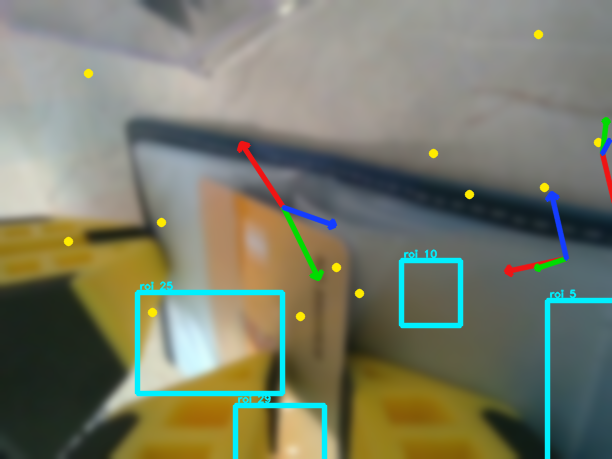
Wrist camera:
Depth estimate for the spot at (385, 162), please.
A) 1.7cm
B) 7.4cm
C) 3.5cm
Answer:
B)
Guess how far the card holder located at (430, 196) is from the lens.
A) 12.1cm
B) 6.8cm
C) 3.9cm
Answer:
B)
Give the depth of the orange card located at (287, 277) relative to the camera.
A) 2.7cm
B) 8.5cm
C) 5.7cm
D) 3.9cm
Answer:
B)
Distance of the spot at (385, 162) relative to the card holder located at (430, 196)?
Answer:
1.2cm
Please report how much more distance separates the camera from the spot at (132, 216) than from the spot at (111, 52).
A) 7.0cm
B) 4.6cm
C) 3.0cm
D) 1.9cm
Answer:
C)
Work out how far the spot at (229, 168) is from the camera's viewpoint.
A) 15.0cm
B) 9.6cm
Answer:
B)
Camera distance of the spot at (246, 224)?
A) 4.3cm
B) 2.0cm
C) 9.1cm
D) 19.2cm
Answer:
C)
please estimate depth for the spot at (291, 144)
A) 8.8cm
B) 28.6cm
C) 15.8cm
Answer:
A)
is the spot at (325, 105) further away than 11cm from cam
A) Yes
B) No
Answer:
B)
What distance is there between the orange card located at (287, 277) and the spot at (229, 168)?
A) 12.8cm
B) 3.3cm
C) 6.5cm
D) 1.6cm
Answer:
B)
